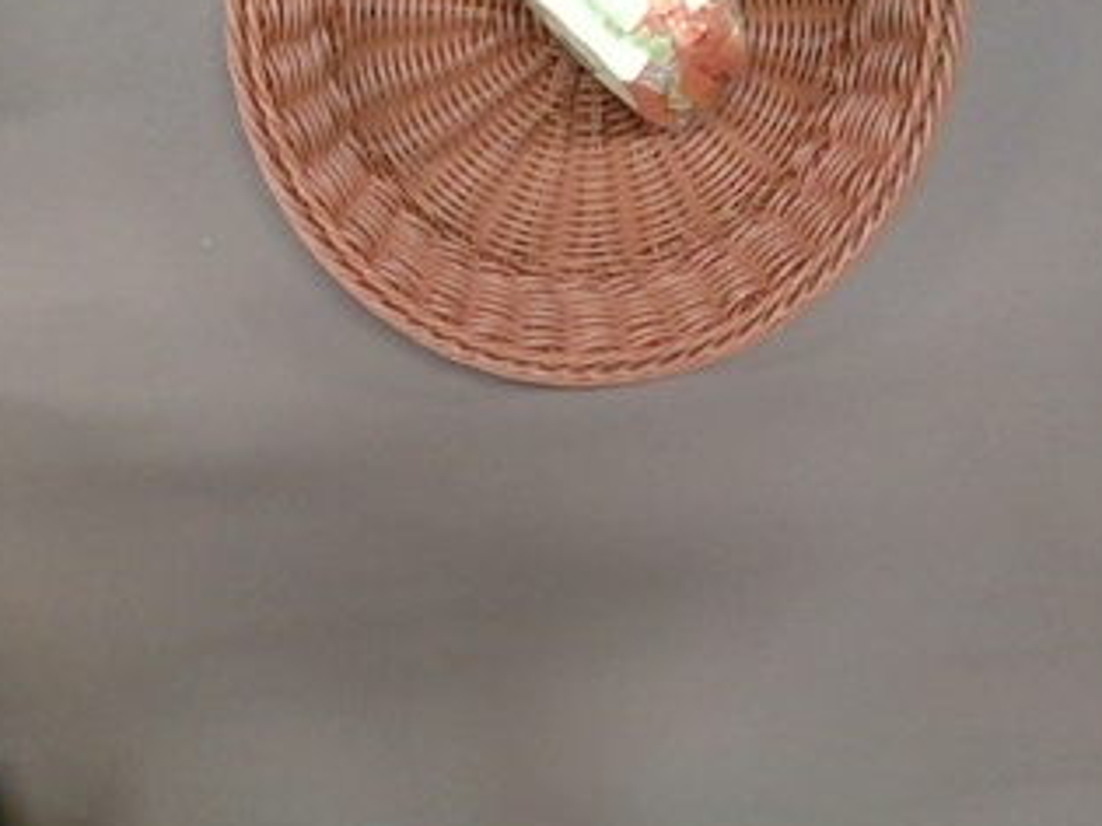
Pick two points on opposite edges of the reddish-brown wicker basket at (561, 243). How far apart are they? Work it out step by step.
True size ≈ 29.0 cm
Edge pixels: (232, 43), (960, 43)
Apparent size = 960 − 232 = 728 px
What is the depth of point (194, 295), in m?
0.628
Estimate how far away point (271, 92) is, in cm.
55.4
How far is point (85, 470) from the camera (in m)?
0.658
